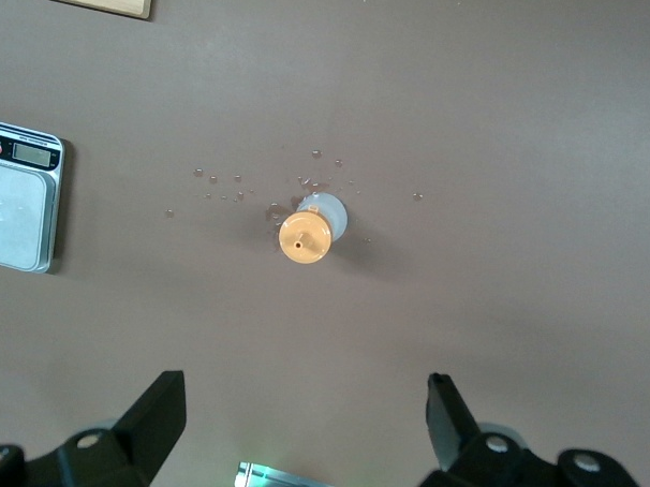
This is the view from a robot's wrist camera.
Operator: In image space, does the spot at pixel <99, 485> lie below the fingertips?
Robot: Yes.
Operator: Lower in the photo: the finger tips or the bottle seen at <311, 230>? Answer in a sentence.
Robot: In the photo, the finger tips appear lower than the bottle seen at <311, 230>.
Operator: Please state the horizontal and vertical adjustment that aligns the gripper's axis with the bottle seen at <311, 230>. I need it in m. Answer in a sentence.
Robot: The sideways and vertical offset from the gripper's axis to the bottle seen at <311, 230> is 0.012m to the left and 0.032m up.
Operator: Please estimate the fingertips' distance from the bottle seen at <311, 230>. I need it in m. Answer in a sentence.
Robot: The distance separating the bottle seen at <311, 230> from the fingertips is 0.258m.
